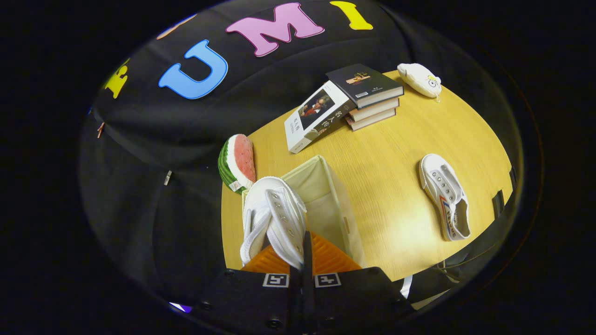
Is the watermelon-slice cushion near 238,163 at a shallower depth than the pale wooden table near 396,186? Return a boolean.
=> False
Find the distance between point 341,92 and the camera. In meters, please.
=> About 0.385 meters from the camera.
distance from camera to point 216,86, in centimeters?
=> Roughly 52.1 centimeters.
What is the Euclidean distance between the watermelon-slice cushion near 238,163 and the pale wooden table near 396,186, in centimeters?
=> Roughly 52.3 centimeters in a straight line.
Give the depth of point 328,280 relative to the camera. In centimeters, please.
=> 6.2 centimeters or so.
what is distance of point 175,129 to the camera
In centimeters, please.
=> I'd say 60.7 centimeters.
